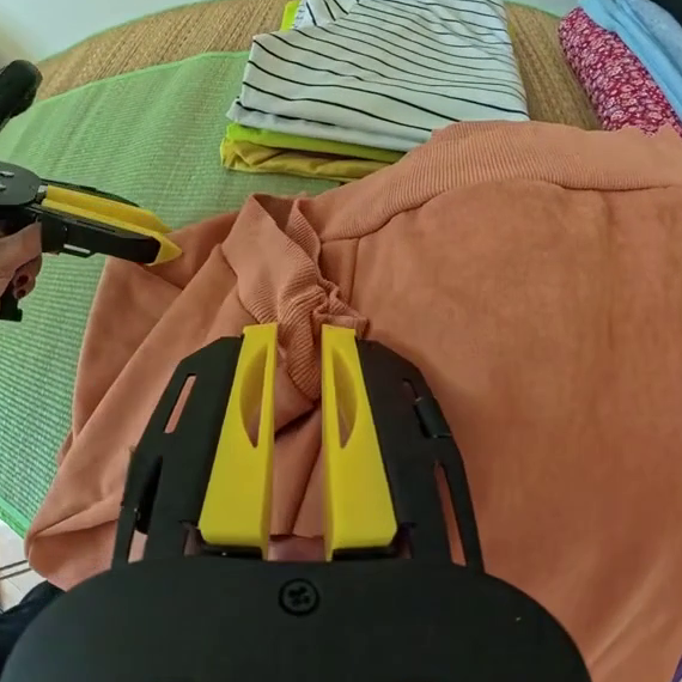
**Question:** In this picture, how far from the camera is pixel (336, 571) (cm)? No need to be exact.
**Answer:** ~5 cm.

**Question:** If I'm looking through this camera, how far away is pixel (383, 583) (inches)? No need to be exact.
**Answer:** ~2 in.

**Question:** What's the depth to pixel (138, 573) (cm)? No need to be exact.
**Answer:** ~4 cm.

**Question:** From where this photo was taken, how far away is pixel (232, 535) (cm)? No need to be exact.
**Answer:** ~6 cm.

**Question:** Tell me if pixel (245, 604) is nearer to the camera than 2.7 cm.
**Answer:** No.

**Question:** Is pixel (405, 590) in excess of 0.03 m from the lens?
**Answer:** Yes.

